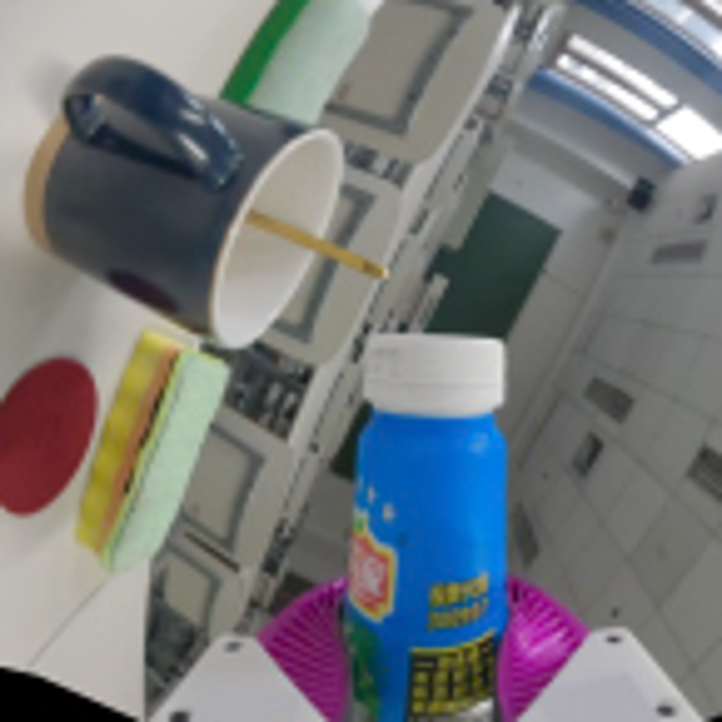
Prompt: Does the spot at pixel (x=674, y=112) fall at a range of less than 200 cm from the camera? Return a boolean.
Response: False

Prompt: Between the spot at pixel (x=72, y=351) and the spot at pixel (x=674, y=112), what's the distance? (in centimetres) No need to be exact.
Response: Approximately 550 cm

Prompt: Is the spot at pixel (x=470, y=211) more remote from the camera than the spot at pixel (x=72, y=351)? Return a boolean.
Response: True

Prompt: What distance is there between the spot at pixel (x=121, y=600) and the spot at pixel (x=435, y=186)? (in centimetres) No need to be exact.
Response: Approximately 194 cm

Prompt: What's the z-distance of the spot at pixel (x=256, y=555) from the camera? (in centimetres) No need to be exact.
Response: Approximately 115 cm

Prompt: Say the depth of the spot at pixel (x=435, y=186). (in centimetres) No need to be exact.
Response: Approximately 188 cm

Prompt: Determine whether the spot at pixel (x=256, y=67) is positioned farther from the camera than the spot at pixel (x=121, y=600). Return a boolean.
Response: False

